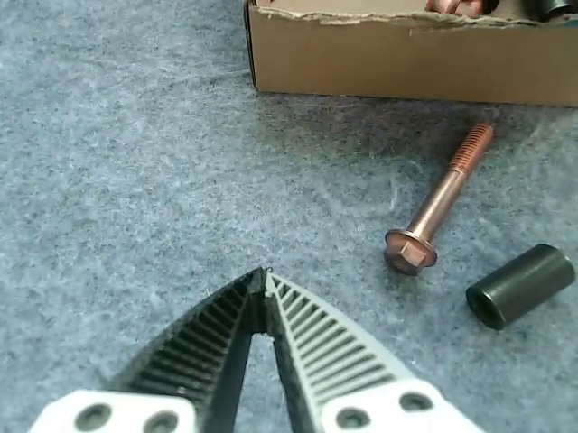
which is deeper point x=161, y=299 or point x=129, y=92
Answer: point x=129, y=92
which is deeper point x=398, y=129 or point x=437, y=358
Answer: point x=398, y=129
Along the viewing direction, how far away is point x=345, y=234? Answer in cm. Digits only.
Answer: 16.1
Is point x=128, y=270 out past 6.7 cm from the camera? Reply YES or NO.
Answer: YES
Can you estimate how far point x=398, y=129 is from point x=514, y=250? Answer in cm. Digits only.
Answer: 6.7
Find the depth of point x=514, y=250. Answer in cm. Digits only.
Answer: 15.9
